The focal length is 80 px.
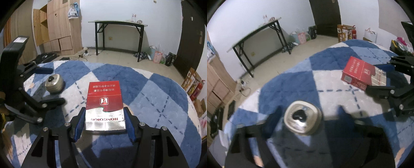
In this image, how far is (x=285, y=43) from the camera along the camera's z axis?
1.182 metres

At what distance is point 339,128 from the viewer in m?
0.090

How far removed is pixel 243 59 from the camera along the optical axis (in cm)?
114.9

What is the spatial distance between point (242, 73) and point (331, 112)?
6.337 ft

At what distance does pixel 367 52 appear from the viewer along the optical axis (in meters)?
0.177

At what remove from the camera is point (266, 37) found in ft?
4.050

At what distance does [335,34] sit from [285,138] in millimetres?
1916

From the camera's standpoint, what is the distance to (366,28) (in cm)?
81.1

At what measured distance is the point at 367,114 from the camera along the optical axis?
0.293ft

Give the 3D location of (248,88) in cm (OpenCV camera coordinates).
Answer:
(-94.2, 6.5, 95.6)

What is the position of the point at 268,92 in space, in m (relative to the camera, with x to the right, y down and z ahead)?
(-0.089, 0.018, 0.152)

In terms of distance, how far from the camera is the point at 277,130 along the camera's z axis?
0.337 feet

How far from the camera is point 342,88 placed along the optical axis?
0.425ft

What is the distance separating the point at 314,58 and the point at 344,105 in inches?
5.39

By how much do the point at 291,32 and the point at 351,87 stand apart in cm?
186.0

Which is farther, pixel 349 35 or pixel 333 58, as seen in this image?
pixel 349 35

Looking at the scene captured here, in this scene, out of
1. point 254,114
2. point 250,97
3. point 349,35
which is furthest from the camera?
point 349,35

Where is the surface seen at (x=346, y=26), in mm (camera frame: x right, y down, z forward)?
(529, -859, 862)

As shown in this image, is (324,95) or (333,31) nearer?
(324,95)

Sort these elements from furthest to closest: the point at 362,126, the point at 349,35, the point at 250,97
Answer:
the point at 349,35 > the point at 250,97 > the point at 362,126

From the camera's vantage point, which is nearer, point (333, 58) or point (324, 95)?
point (324, 95)

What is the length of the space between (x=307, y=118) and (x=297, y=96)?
5.8 cm

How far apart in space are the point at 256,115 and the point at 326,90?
146mm
